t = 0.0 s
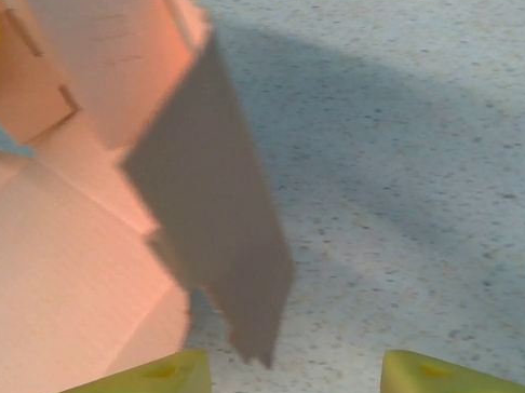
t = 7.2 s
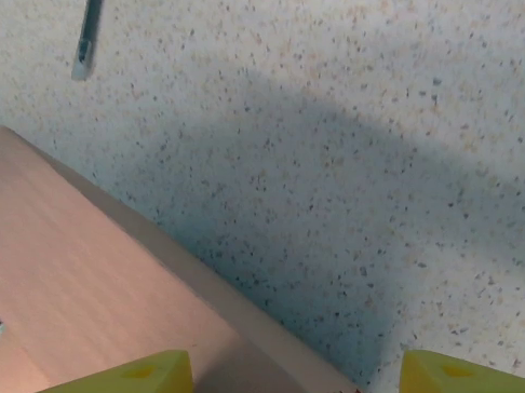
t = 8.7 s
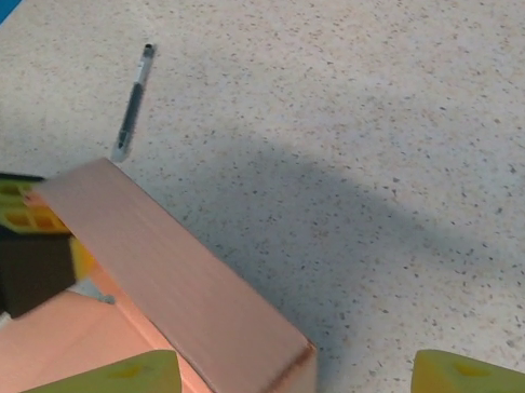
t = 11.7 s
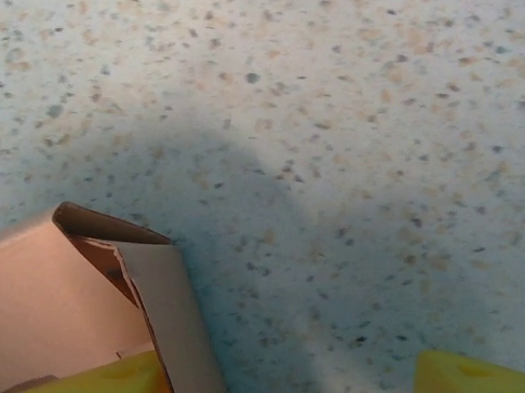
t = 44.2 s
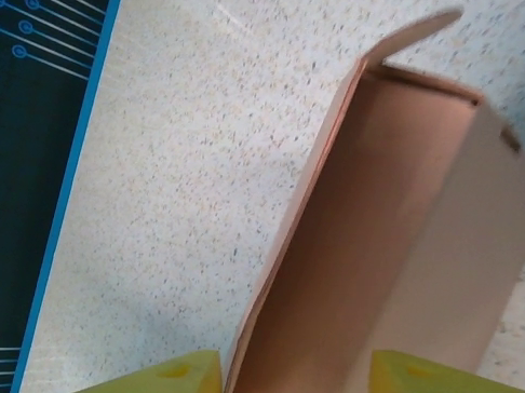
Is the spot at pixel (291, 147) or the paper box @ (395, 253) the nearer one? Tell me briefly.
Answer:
The paper box @ (395, 253) is closer to the camera.
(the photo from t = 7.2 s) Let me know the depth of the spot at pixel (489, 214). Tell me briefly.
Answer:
Somewhere near 19.0 cm.
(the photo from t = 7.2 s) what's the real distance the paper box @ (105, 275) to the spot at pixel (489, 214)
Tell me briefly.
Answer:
Best guess: 16.6 cm.
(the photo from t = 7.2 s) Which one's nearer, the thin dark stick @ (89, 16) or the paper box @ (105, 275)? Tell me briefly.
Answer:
That would be the paper box.
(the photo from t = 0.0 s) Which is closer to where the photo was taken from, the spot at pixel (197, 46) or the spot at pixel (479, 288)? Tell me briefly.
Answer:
The spot at pixel (197, 46).
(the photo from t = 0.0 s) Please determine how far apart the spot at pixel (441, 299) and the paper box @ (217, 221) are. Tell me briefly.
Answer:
About 18.4 cm.
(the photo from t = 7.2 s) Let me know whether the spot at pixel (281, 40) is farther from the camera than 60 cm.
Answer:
No.
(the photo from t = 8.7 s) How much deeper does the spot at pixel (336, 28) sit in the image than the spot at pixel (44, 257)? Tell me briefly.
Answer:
That's about 18.5 cm.
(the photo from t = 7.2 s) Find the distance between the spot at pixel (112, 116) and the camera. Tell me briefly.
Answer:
I'd say 31.1 cm.
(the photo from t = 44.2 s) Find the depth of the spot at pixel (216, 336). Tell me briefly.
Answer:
The camera is 30.1 cm from the spot at pixel (216, 336).
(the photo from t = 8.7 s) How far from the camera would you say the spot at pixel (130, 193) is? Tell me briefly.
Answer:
20.7 cm.
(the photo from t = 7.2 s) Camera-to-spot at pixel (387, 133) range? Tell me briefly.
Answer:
22.2 cm, roughly.
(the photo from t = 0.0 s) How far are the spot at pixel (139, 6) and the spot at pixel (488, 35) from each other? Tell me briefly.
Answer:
roughly 31.0 cm
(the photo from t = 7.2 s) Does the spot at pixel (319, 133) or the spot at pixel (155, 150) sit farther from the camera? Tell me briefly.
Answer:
The spot at pixel (155, 150) is further away.
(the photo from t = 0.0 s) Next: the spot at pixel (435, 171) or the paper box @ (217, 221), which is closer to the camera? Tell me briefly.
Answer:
Looks like the paper box @ (217, 221).
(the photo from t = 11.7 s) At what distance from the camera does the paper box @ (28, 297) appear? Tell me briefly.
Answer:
I'd estimate 8.9 cm.
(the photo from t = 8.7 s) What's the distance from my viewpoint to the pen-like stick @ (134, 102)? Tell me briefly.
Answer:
The depth is 43.8 cm.
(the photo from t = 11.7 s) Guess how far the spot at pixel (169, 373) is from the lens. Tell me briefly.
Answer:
Estimated at 8.1 cm.
